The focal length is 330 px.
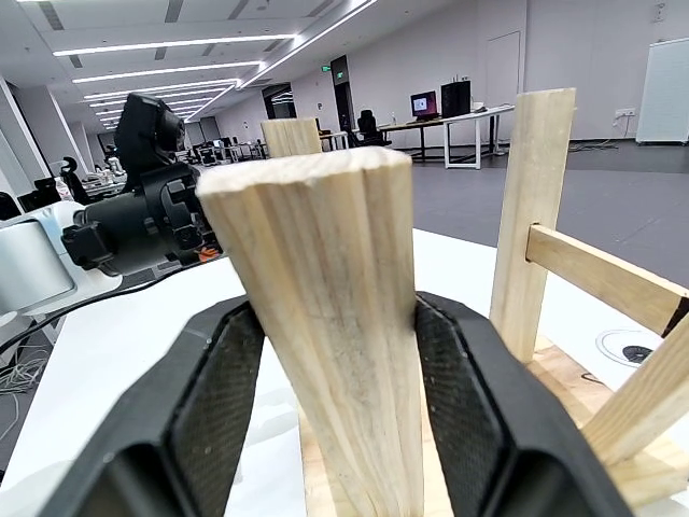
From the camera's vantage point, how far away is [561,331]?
1.109 ft

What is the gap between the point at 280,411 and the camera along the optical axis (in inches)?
11.49

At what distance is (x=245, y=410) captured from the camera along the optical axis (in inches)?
3.37

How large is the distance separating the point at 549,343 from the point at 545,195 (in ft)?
0.502

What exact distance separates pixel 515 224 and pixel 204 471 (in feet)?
0.735

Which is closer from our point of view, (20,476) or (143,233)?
(143,233)

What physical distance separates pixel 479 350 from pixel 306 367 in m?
0.050

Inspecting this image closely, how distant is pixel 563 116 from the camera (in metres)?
0.185

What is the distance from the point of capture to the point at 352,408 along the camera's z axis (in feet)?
0.342

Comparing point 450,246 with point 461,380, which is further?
point 450,246

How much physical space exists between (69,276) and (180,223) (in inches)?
3.27

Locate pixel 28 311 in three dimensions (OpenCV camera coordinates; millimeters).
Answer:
(-202, 21, 208)

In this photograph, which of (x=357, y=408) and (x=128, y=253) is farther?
(x=128, y=253)

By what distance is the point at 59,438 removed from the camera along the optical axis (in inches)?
12.50

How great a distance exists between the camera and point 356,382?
9.8cm

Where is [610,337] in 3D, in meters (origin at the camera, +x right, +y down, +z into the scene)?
(0.263, 0.058, 0.320)

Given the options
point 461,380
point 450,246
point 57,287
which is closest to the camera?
point 461,380

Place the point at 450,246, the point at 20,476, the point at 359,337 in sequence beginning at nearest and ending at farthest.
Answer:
the point at 359,337, the point at 20,476, the point at 450,246

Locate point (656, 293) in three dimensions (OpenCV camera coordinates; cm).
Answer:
(14.3, 0.7, 14.8)

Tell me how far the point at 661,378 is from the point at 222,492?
177 mm

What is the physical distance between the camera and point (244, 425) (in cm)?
8.4

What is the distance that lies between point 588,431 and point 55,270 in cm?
33.4

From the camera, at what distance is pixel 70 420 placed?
1.116 ft
